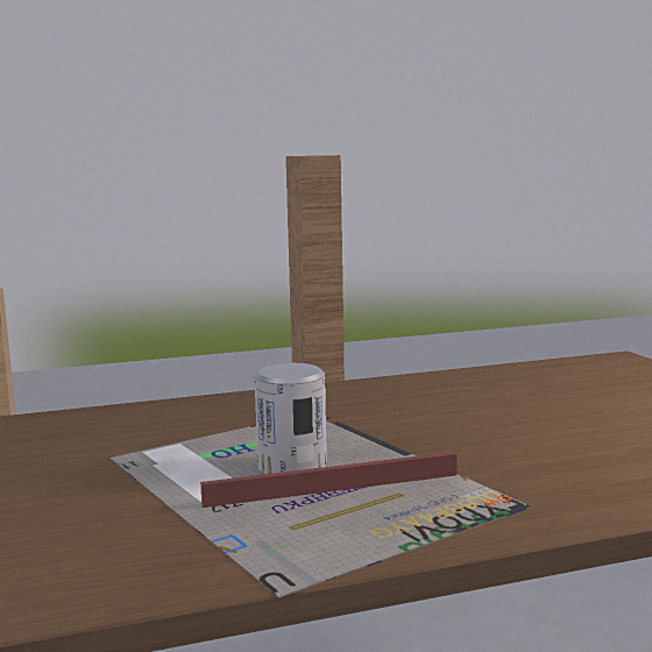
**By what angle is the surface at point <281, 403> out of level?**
90 degrees

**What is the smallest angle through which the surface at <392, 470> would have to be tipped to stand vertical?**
0 degrees

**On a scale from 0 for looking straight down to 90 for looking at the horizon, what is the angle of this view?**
78 degrees

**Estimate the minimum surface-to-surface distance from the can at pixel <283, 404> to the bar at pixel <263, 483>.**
2.6cm

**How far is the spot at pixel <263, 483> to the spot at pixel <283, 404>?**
8.2cm

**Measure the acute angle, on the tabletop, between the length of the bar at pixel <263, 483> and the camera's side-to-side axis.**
15 degrees

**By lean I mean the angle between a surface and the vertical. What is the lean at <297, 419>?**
0 degrees

